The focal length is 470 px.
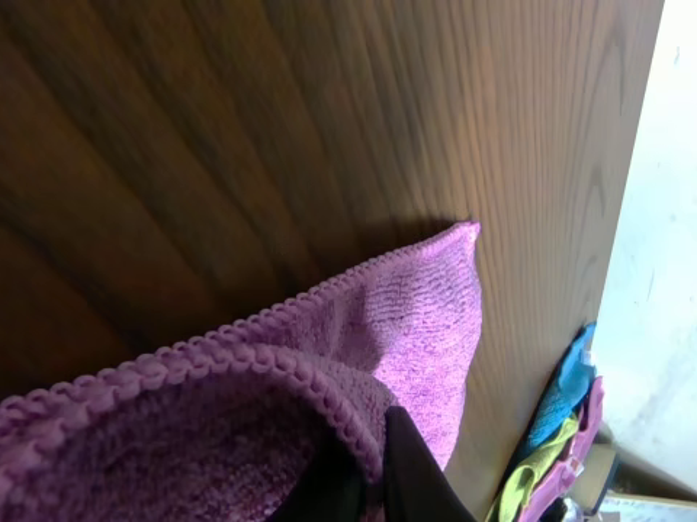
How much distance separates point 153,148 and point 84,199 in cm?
1.1

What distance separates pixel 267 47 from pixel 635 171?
49.3 centimetres

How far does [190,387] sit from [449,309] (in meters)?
0.095

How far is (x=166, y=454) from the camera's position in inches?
3.08

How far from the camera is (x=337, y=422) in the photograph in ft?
0.260

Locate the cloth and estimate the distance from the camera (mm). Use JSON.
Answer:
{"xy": [402, 311], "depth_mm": 130}

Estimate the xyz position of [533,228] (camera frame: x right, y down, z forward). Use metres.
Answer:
(0.094, -0.017, 0.236)

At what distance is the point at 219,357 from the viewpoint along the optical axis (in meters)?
0.078

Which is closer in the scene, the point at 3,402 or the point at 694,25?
the point at 3,402

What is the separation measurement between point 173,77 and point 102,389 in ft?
0.147

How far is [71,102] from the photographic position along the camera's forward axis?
0.057 m

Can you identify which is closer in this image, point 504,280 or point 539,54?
point 539,54

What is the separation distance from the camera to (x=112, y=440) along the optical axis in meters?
0.070

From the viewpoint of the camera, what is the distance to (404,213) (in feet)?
0.420

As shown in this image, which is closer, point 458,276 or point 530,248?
point 458,276

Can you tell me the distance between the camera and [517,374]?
343 mm

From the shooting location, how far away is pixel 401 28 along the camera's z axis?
99 mm

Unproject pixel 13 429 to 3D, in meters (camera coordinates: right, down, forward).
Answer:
(-0.043, 0.022, 0.063)
